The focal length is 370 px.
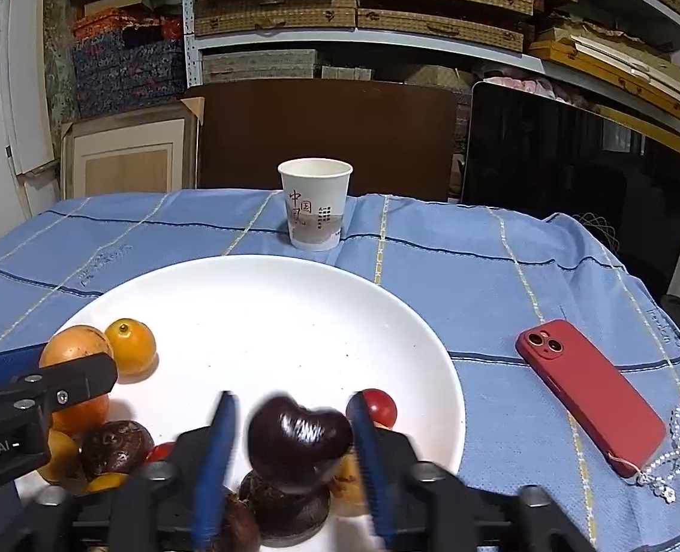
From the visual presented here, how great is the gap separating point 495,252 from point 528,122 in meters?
0.792

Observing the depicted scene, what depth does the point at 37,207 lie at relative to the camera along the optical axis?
1.106m

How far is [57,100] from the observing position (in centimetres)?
107.1

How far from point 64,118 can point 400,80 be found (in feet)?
4.421

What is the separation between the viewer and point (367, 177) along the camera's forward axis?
1.153m

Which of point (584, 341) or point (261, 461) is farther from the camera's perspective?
point (584, 341)

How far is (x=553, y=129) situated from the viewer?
93.0cm

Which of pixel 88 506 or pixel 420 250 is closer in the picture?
pixel 88 506

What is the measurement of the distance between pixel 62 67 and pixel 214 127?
82.2 cm

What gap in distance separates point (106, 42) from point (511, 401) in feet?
5.522

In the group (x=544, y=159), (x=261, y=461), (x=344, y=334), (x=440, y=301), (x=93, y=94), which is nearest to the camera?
(x=261, y=461)

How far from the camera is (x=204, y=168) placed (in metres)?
1.163

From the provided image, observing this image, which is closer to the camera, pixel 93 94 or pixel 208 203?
pixel 208 203

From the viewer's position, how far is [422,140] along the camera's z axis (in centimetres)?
109.3

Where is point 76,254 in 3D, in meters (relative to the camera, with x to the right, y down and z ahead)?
(-0.309, -0.033, 0.357)

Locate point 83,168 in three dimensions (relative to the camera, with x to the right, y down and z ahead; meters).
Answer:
(-0.969, -0.445, 1.135)

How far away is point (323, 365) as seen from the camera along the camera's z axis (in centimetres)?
23.3

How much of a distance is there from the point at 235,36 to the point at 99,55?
639 mm

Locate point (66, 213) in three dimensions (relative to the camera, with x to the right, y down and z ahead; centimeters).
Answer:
(-42.5, -11.0, 46.0)

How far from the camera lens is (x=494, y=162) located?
1022 millimetres

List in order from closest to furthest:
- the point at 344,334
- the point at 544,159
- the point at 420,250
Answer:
the point at 344,334
the point at 420,250
the point at 544,159

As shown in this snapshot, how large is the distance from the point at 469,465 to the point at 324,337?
0.425ft

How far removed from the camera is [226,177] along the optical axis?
1173 millimetres
